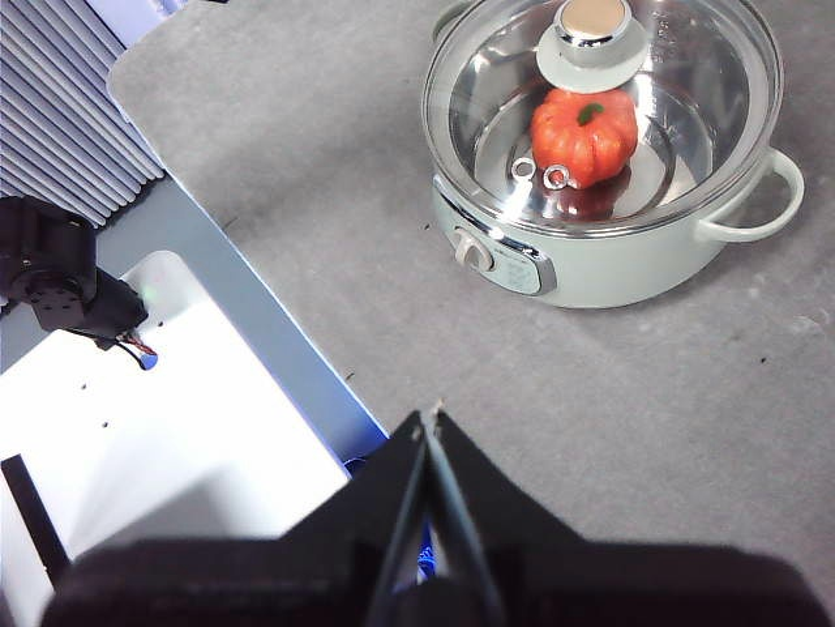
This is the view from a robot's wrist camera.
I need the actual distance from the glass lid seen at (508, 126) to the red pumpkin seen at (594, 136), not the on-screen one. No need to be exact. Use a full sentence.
Measured in 3D, the distance from the glass lid seen at (508, 126) to the red pumpkin seen at (594, 136) is 109 mm.
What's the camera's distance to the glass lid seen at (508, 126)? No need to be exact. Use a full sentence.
The camera's distance to the glass lid seen at (508, 126) comes out to 525 mm.
